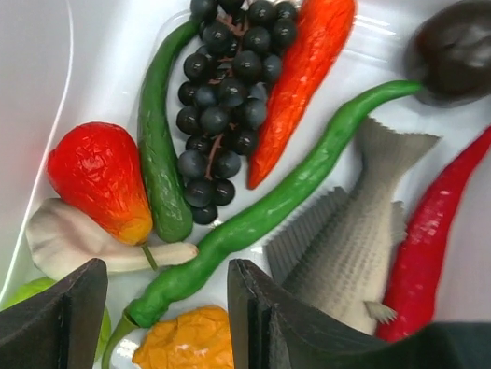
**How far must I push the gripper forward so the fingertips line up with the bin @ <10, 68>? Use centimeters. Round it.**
~10 centimeters

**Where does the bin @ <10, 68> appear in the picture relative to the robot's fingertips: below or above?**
above

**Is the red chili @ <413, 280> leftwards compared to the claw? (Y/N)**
N

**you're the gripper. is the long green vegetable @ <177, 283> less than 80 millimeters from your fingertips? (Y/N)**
N

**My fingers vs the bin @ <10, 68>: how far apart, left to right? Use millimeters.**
left by 76 millimeters

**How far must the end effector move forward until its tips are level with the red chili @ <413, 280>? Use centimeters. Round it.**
~5 centimeters

